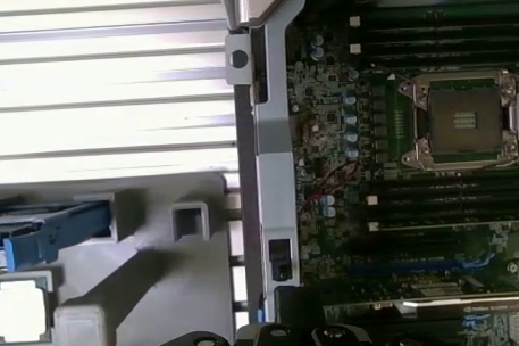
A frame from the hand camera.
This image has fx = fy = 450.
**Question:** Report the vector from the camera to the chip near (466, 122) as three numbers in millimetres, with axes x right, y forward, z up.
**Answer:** (160, 354, 42)

